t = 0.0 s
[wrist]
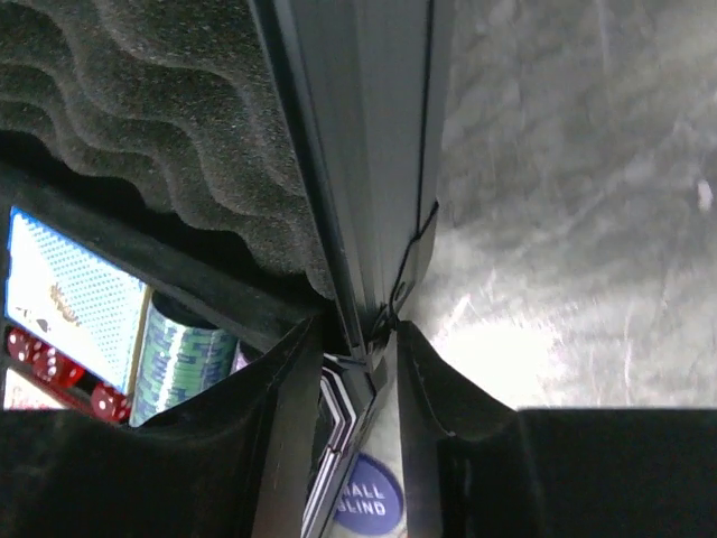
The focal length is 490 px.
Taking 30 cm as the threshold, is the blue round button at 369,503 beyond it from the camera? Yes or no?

no

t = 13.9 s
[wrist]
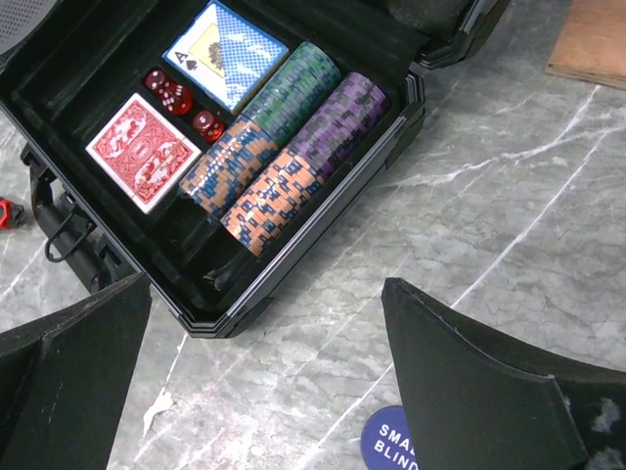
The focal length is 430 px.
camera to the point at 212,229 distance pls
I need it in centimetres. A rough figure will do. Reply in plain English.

30 cm or so.

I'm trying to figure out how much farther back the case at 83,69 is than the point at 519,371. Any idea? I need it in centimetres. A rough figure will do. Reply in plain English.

My estimate is 31 cm.

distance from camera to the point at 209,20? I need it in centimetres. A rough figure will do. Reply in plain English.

About 34 cm from the camera.

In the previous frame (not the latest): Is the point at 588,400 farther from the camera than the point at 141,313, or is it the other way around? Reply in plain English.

Probably the point at 141,313.

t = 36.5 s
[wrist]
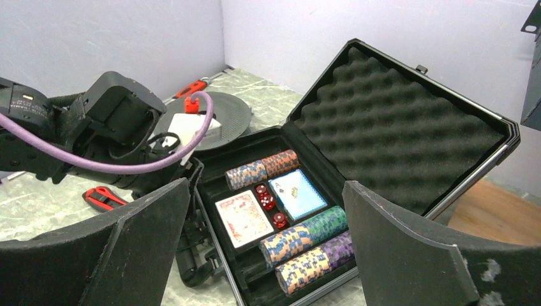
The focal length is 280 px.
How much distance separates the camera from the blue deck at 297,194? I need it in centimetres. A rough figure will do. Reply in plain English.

Somewhere near 48 cm.

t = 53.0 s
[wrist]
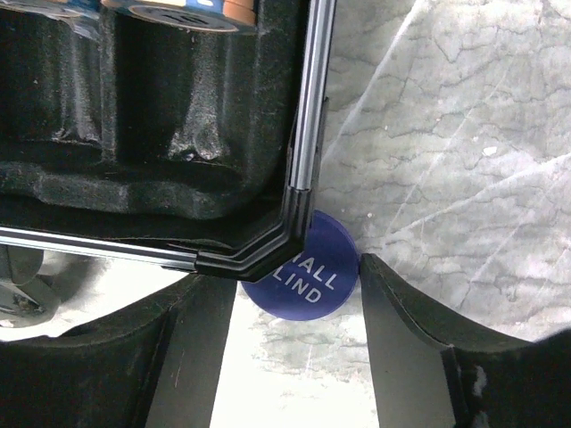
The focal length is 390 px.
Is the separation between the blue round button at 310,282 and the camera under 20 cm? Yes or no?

yes

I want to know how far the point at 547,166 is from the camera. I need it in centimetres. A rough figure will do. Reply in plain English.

Roughly 13 cm from the viewpoint.

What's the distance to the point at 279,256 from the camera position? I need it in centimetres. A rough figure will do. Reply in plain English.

I'd say 10 cm.

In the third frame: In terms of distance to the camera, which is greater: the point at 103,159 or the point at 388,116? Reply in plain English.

It would be the point at 388,116.

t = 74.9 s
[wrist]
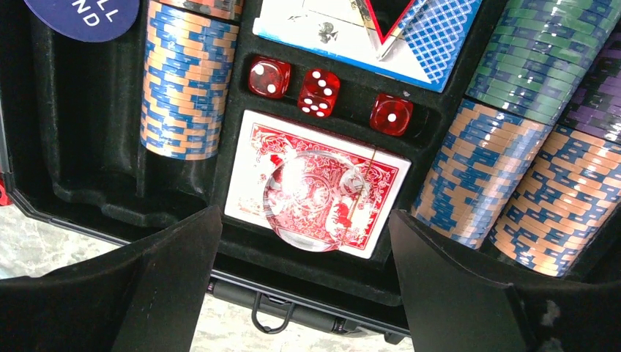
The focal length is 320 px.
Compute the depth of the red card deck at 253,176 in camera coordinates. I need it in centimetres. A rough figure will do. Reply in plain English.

It's roughly 18 cm from the lens.

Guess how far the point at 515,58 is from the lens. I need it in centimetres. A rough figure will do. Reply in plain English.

That's 13 cm.

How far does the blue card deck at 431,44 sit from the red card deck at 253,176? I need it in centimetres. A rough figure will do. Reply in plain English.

I get 11 cm.

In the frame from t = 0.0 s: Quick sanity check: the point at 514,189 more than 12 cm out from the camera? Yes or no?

yes

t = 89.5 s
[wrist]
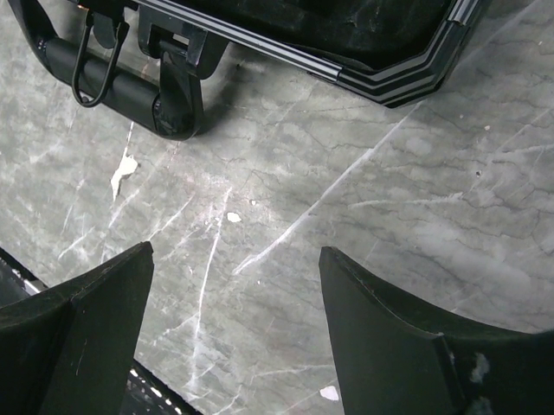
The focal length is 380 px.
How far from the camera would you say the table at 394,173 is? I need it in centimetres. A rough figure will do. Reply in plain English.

Looks like 17 cm.

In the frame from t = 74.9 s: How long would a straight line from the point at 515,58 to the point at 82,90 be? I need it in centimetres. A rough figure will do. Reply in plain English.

Around 21 cm, point to point.

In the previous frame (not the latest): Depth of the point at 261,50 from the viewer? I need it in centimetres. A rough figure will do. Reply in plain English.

I'd say 15 cm.

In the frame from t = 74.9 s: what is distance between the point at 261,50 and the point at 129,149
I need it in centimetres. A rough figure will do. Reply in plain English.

About 11 cm, straight-line.

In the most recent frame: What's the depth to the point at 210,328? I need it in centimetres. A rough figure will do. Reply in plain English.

Depth: 23 cm.

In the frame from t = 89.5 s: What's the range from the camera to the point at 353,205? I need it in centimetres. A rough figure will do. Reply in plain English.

Close to 18 cm.

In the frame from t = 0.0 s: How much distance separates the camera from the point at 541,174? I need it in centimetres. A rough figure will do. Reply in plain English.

Around 16 cm.

